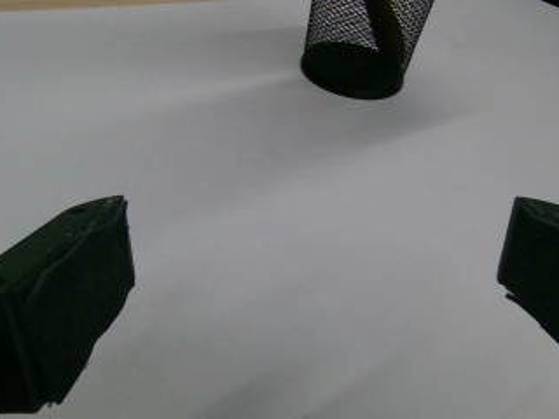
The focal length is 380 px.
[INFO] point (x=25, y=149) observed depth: 19.5 centimeters
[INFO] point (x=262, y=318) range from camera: 14.8 centimeters
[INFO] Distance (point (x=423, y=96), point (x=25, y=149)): 26.7 centimeters
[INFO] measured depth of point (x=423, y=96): 29.3 centimeters
